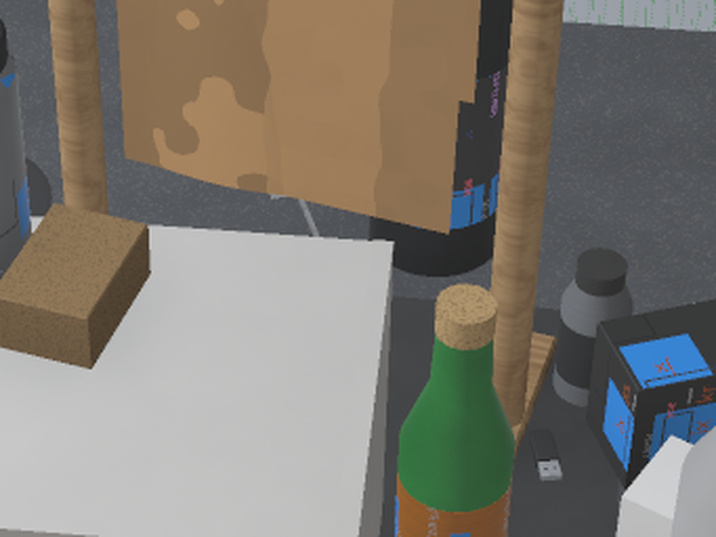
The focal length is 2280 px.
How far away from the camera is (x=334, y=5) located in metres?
1.204

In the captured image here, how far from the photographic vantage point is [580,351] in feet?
4.498

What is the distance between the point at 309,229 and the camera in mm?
1528

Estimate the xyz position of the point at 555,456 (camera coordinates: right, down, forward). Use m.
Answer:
(0.117, 0.112, 1.353)

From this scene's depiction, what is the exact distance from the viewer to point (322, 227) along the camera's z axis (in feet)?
5.018

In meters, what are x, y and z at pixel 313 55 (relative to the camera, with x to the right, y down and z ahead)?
(-0.024, -0.115, 1.227)

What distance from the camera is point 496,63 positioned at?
1.398 metres

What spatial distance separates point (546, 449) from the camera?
1357 millimetres

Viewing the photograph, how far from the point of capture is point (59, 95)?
4.299 feet

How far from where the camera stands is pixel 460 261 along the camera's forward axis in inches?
58.57

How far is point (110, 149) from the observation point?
159.0 cm
